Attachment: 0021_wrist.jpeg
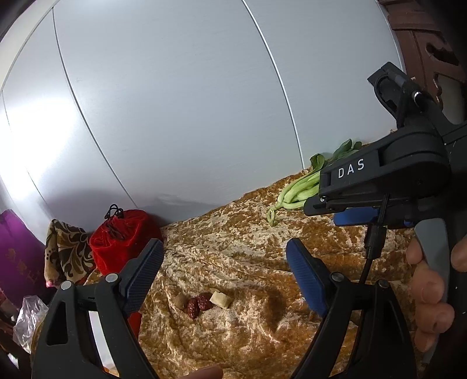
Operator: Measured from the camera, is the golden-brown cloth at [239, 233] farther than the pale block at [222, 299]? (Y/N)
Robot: Y.
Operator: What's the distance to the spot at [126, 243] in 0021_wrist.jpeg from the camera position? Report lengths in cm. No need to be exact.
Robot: Roughly 28 centimetres.
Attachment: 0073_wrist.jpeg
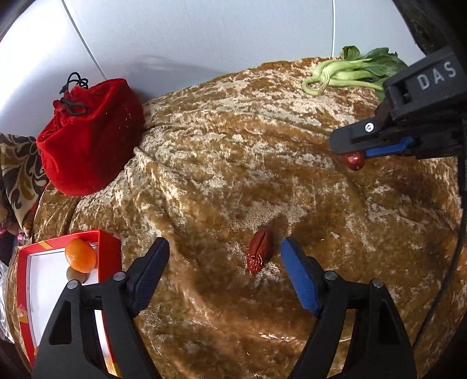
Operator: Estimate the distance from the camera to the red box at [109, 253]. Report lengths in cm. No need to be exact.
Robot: Roughly 12 centimetres from the viewpoint.
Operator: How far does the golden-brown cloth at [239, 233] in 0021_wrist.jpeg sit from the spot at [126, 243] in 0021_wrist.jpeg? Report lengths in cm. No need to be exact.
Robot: Somewhere around 20 centimetres.
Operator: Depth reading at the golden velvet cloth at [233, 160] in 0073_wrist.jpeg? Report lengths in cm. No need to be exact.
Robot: The golden velvet cloth at [233, 160] in 0073_wrist.jpeg sits about 16 centimetres away.
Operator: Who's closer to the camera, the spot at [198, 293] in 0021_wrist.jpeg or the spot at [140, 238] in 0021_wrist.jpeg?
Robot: The spot at [198, 293] in 0021_wrist.jpeg is nearer the lens.
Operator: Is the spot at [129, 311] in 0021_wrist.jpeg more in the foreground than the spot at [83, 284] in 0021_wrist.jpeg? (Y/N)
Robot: Y.
